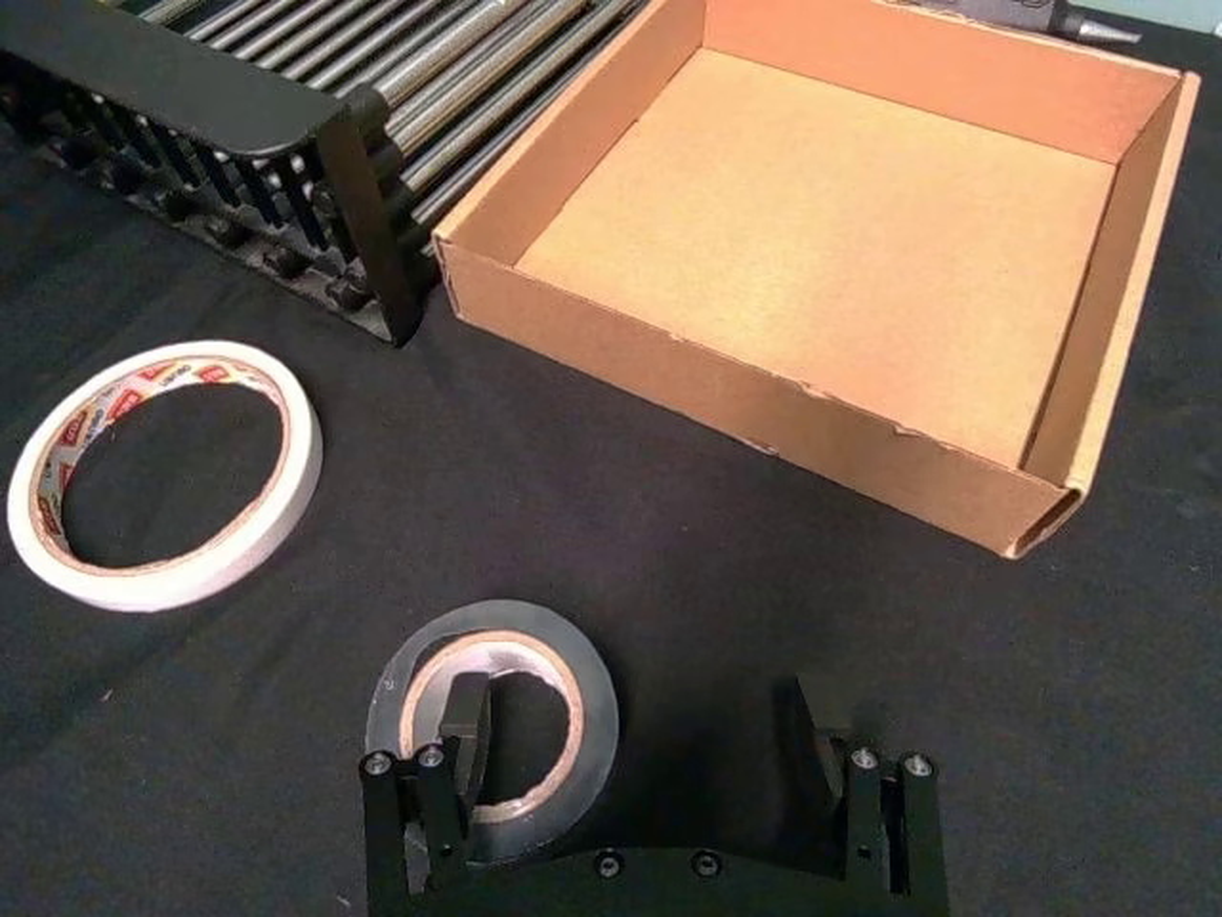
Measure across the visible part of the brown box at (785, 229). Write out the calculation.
True size ~ 20.0 cm
Endpoints: (508, 154), (1133, 324)
Size in pixels = sqrt((1133 - 508)**2 + (324 - 154)**2) = 648 px
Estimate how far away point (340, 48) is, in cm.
34.7
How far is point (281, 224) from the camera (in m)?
0.27
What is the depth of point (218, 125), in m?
0.19
